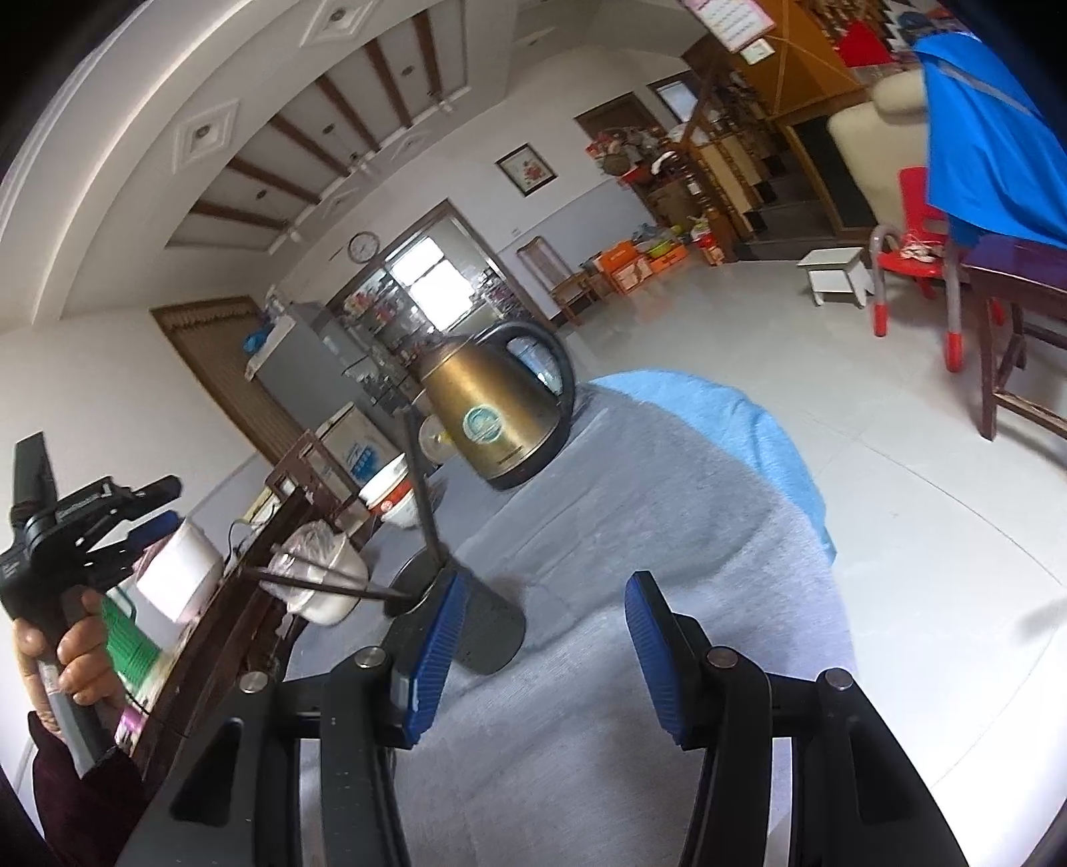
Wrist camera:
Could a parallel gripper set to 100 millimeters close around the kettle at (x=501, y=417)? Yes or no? No
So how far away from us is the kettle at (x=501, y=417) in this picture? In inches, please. 20.7 inches
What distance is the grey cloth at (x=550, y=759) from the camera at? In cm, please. 22.0 centimeters
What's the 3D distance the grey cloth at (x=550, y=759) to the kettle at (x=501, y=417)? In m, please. 0.404 meters
